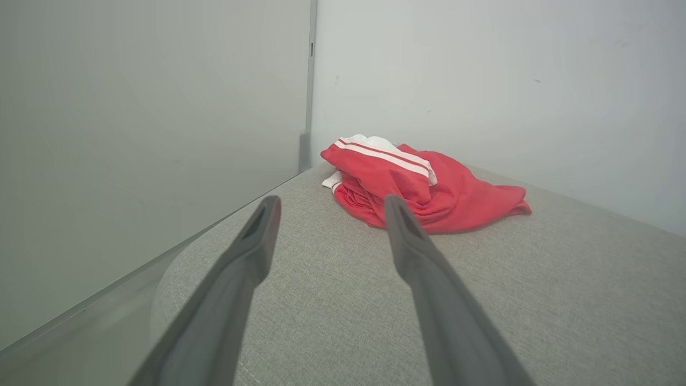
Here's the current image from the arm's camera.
Q: When you look at this photo, can you tell me which of the two, the surface at (371,354) or the surface at (306,238), is positioned farther away from the camera that took it?
A: the surface at (306,238)
Q: what is distance between the surface at (306,238) and the surface at (463,135)
Report lengths in m.
A: 0.541 metres
Q: how far the surface at (401,125) from the surface at (559,347)
Report lengths in m.
A: 0.627 metres
